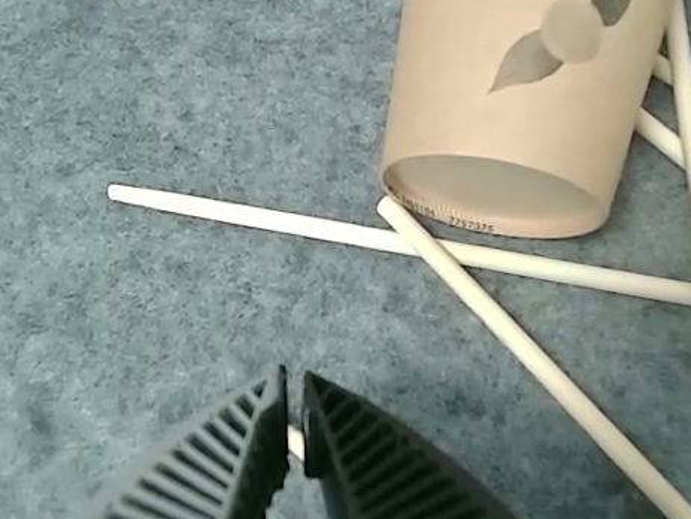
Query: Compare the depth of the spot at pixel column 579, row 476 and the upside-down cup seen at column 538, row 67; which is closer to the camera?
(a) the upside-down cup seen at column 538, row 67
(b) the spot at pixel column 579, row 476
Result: (a)
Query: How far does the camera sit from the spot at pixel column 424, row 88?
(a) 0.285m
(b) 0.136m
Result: (b)
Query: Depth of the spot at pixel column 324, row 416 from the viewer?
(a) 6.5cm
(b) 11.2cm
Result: (b)
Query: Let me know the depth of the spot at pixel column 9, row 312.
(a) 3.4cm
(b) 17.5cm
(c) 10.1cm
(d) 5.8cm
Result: (b)
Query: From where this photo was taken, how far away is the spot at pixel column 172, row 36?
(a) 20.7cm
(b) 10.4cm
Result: (a)
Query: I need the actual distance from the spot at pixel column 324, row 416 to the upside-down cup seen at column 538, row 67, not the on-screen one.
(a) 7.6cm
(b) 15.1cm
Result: (a)
